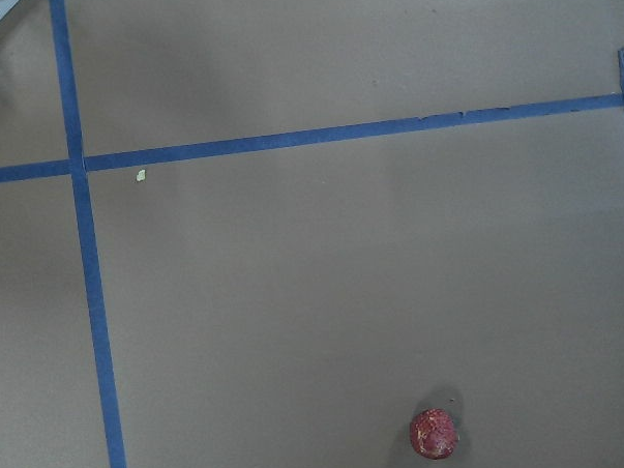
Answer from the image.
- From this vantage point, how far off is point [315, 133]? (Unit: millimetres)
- 331 millimetres.
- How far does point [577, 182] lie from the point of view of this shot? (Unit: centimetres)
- 35.3 centimetres.
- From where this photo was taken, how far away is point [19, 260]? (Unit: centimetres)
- 30.3 centimetres.
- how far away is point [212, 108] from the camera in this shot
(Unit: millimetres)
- 324 millimetres.
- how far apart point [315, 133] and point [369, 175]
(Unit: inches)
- 1.9 inches.
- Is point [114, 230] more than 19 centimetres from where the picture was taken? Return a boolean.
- True
